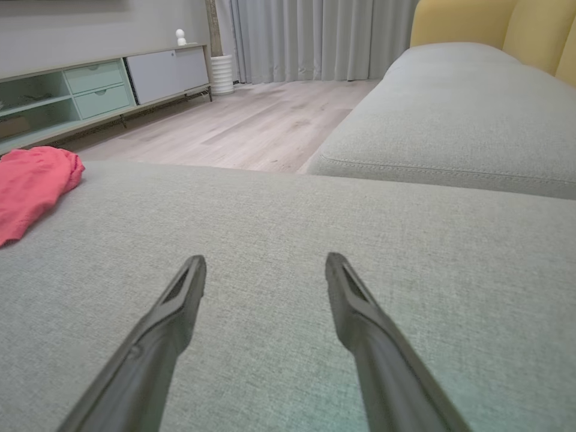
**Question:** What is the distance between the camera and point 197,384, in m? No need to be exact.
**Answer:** Point 197,384 is at a depth of 0.13 meters.

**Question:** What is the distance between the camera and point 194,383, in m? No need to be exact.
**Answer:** Point 194,383 is at a depth of 0.13 meters.

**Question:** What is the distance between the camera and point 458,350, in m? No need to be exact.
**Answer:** Point 458,350 is at a depth of 0.14 meters.

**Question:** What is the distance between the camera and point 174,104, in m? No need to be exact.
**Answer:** Point 174,104 is at a depth of 3.01 meters.

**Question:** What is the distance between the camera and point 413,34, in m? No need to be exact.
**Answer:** Point 413,34 is at a depth of 2.41 meters.

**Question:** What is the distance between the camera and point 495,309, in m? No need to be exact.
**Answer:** Point 495,309 is at a depth of 0.16 meters.

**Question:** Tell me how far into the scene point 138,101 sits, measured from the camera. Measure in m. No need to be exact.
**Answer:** The distance from the camera to point 138,101 is 2.18 meters.

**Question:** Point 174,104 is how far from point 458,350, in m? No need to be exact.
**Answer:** The segment joining point 458,350 and point 174,104 has a length of 3.36 meters.

